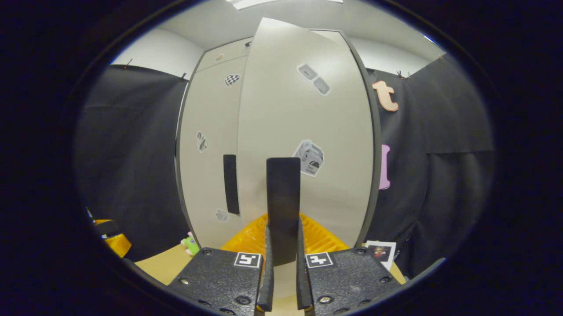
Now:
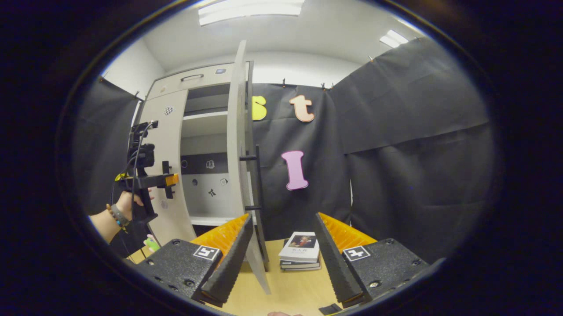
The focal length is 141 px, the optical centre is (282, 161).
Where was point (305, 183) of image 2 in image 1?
[388, 183]
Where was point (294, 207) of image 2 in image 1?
hidden
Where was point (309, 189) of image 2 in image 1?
[389, 191]
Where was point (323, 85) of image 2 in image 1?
[399, 73]
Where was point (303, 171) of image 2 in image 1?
[387, 169]
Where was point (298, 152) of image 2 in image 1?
[385, 146]
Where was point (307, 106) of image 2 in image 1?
[390, 94]
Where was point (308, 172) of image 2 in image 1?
[392, 170]
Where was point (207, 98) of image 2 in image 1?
hidden
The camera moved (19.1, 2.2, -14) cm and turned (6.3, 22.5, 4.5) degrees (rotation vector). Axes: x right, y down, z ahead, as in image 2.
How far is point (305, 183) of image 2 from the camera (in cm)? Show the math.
Match in image 1: (388, 183)
Lens distortion: too large to triangulate
Depth by eye ≈ 99.8 cm
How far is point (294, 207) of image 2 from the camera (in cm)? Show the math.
Match in image 1: hidden, so can't triangulate
Depth by eye ≈ 100.4 cm
